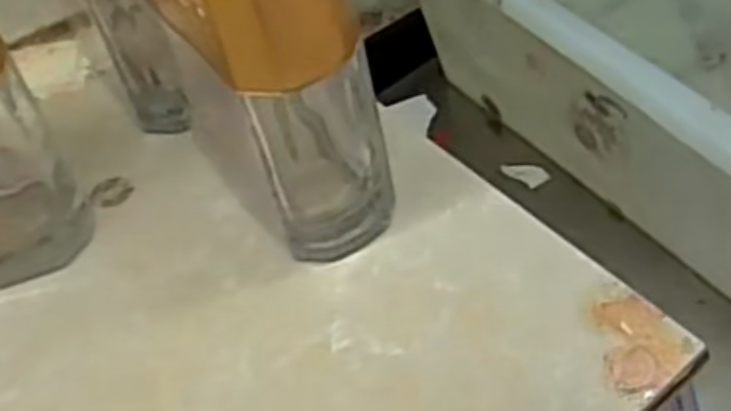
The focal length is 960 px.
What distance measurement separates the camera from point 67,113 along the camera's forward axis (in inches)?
19.54

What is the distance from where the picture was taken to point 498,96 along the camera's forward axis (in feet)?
1.962

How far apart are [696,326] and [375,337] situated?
8.02 inches

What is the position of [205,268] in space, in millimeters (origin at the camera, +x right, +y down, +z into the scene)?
(-63, 25, 417)

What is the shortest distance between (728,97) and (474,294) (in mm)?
264

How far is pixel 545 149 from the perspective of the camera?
57.6 centimetres

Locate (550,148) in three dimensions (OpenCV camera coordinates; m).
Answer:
(0.112, -0.034, 0.569)

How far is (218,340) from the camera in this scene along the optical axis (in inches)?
15.39

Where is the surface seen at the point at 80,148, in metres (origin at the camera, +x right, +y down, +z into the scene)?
(-0.128, -0.028, 0.475)

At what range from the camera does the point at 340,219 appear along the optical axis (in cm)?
40.9

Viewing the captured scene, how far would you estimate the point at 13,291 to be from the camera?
430 millimetres

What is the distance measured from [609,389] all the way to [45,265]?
0.241 metres

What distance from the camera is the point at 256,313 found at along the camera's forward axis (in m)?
0.396

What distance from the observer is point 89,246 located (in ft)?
1.438

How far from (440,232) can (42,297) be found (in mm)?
163

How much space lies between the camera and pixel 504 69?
0.552 m

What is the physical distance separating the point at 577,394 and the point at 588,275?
0.177 ft
